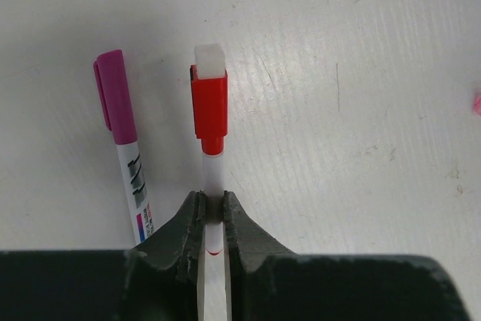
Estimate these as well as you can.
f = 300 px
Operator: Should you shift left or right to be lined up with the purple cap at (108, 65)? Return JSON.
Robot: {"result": "left"}
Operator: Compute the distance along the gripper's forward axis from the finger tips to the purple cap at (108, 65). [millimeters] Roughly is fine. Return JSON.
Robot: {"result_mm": 32}
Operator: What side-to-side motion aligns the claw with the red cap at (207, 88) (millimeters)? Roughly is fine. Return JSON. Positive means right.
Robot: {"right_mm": -2}
